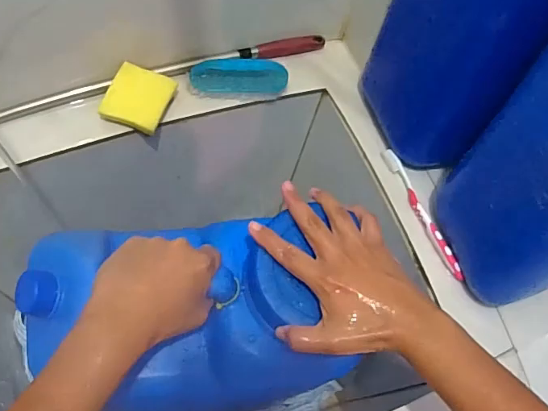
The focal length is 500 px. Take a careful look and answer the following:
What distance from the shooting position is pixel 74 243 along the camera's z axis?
413 millimetres

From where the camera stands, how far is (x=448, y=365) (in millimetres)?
353

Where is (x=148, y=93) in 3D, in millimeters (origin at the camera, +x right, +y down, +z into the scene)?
(-148, -136, 574)

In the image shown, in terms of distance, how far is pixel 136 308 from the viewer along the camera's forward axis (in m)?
0.340

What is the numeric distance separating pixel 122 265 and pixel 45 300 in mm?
78

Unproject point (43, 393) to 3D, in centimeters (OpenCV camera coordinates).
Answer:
(-15.7, 12.8, 29.7)

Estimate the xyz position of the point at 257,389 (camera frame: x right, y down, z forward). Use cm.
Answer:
(-1.3, 16.6, 42.9)

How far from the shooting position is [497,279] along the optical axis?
1.610ft

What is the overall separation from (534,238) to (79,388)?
16.04 inches

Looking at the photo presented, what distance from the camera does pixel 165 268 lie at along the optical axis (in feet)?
1.175

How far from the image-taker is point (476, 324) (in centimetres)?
53.6

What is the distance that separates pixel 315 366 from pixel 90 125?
395 millimetres

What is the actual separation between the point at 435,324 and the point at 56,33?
49.4cm

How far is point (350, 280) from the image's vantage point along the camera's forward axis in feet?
1.270

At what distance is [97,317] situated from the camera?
33.4 cm

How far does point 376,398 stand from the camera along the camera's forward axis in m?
0.848

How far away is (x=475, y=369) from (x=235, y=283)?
214 mm
